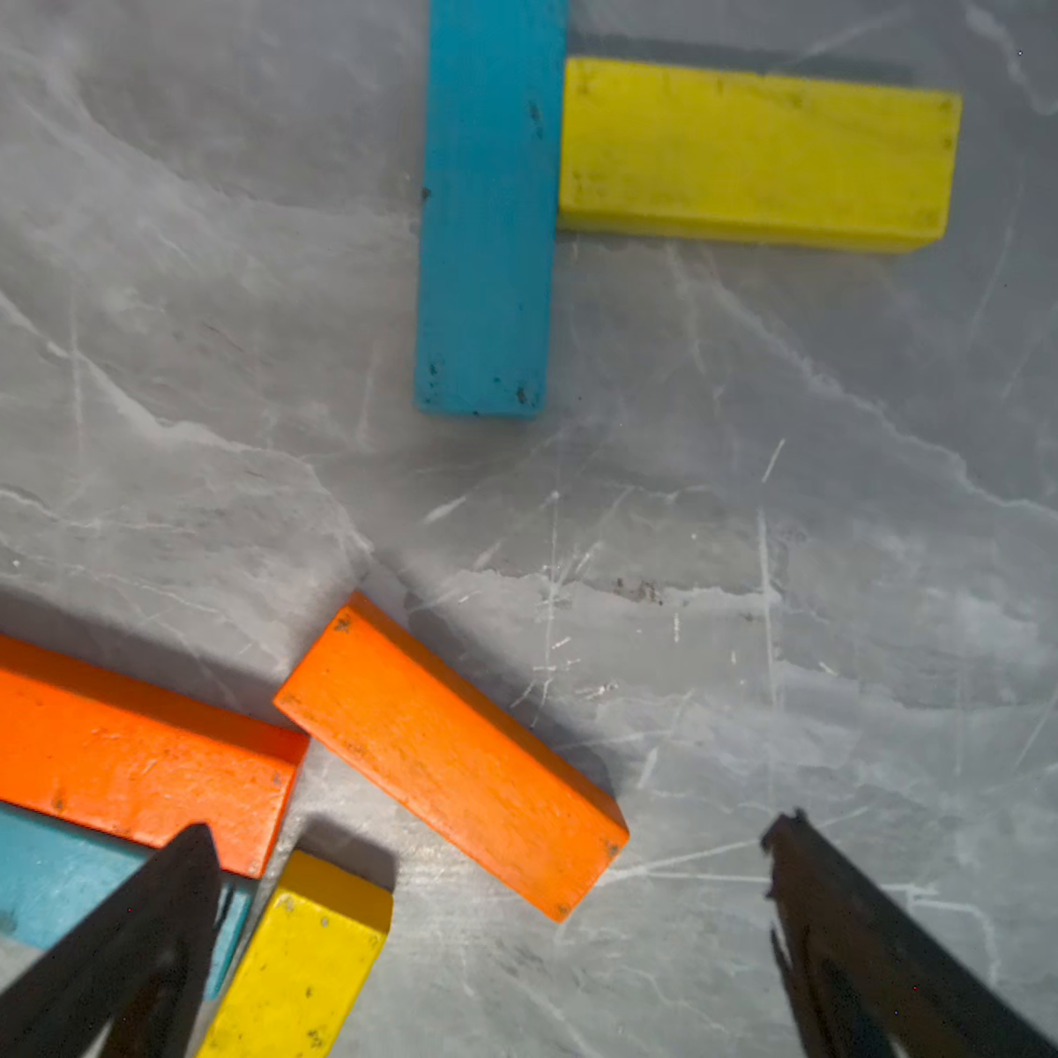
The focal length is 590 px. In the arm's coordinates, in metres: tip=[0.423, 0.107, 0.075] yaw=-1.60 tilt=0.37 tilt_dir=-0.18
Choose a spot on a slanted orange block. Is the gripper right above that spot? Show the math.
Slanted orange block: at (450, 756)
Spot straight below the gripper: (489, 720)
Offset right in the picture ≈ -0.009 m
Offset up in the picture ≈ -0.008 m
Picture right, in the arm's axes = (cos(yaw), sin(yaw)) = (cos(-1.60), sin(-1.60)) = (-0.029, -1.000)
Picture up, in the arm's axes = (-sin(yaw), cos(yaw)) = (1.000, -0.029)
Move = offset right × picture right + offset up × picture up = -0.009 × (-0.029, -1.000) + (-0.008) × (1.000, -0.029) = (-0.008, 0.009) m
New position = tip + move = (0.423, 0.107) + (-0.008, 0.009) = (0.415, 0.116) m
Distance to move = √((-0.008)² + 0.009²) = 0.012 m
Lined up (within 0.02 m)? 0.012 < 0.02, so yes
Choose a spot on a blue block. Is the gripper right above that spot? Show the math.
Blue block: at (486, 209)
Spot straight below the gripper: (489, 720)
Offset right in the picture ≈ 0.000 m
Offset up in the picture ≈ 0.110 m
Picture right, in the arm's axes = (cos(yaw), sin(yaw)) = (cos(-1.60), sin(-1.60)) = (-0.029, -1.000)
Picture up, in the arm's axes = (-sin(yaw), cos(yaw)) = (1.000, -0.029)
Move = offset right × picture right + offset up × picture up = 0.000 × (-0.029, -1.000) + 0.110 × (1.000, -0.029) = (0.110, -0.003) m
New position = tip + move = (0.423, 0.107) + (0.110, -0.003) = (0.533, 0.104) m
Distance to move = √(0.110² + (-0.003)²) = 0.110 m
Lined up (within 0.02 m)? 0.110 ≥ 0.02, so no
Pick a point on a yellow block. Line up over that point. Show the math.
Yellow block: at (755, 152)
Spot straight below the gripper: (489, 720)
Offset right in the picture ≈ 0.059 m
Offset up in the picture ≈ 0.123 m
Picture right, in the arm's axes = (cos(yaw), sin(yaw)) = (cos(-1.60), sin(-1.60)) = (-0.029, -1.000)
Picture up, in the arm's axes = (-sin(yaw), cos(yaw)) = (1.000, -0.029)
Move = offset right × picture right + offset up × picture up = 0.059 × (-0.029, -1.000) + 0.123 × (1.000, -0.029) = (0.121, -0.063) m
New position = tip + move = (0.423, 0.107) + (0.121, -0.063) = (0.544, 0.044) m
Distance to move = √(0.121² + (-0.063)²) = 0.136 m
Lined up before the move (within 0.02 m)? 0.136 ≥ 0.02, so no
